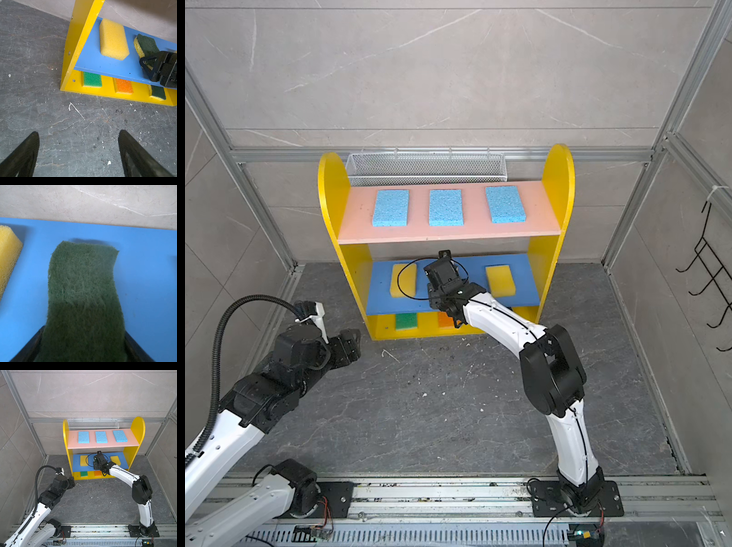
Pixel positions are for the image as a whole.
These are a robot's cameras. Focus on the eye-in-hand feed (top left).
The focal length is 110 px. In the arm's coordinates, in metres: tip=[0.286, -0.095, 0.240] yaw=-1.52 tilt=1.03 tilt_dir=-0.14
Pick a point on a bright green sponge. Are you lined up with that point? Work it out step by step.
Bright green sponge: at (92, 79)
Going straight down, the gripper lands at: (53, 143)
Gap right in the picture ~ 0.107 m
Gap up in the picture ~ 0.179 m
Picture right, in the arm's axes = (cos(yaw), sin(yaw)) = (cos(-1.52), sin(-1.52)) = (0.051, -0.999)
Picture up, in the arm's axes = (-sin(yaw), cos(yaw)) = (0.999, 0.051)
Move = gap right * picture right + gap up * picture up = 0.107 * (0.051, -0.999) + 0.179 * (0.999, 0.051) = (0.184, -0.098) m
Target = tip + move = (0.286, -0.095) + (0.184, -0.098) = (0.470, -0.193) m
Length of the move = sqrt(0.184**2 + (-0.098)**2) = 0.208 m
Lined up (within 0.02 m)? 0.208 >= 0.02, so no
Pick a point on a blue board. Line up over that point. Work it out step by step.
Blue board: at (92, 60)
Going straight down, the gripper lands at: (53, 143)
Gap right in the picture ~ 0.059 m
Gap up in the picture ~ 0.161 m
Picture right, in the arm's axes = (cos(yaw), sin(yaw)) = (cos(-1.52), sin(-1.52)) = (0.051, -0.999)
Picture up, in the arm's axes = (-sin(yaw), cos(yaw)) = (0.999, 0.051)
Move = gap right * picture right + gap up * picture up = 0.059 * (0.051, -0.999) + 0.161 * (0.999, 0.051) = (0.164, -0.051) m
Target = tip + move = (0.286, -0.095) + (0.164, -0.051) = (0.450, -0.146) m
Length of the move = sqrt(0.164**2 + (-0.051)**2) = 0.172 m
Lined up to begin with (within 0.02 m)? 0.172 >= 0.02, so no
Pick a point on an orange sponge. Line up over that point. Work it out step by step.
Orange sponge: at (124, 86)
Going straight down, the gripper lands at: (53, 143)
Gap right in the picture ~ 0.239 m
Gap up in the picture ~ 0.173 m
Picture right, in the arm's axes = (cos(yaw), sin(yaw)) = (cos(-1.52), sin(-1.52)) = (0.051, -0.999)
Picture up, in the arm's axes = (-sin(yaw), cos(yaw)) = (0.999, 0.051)
Move = gap right * picture right + gap up * picture up = 0.239 * (0.051, -0.999) + 0.173 * (0.999, 0.051) = (0.185, -0.230) m
Target = tip + move = (0.286, -0.095) + (0.185, -0.230) = (0.471, -0.325) m
Length of the move = sqrt(0.185**2 + (-0.230)**2) = 0.295 m
Lined up to begin with (within 0.02 m)? 0.295 >= 0.02, so no
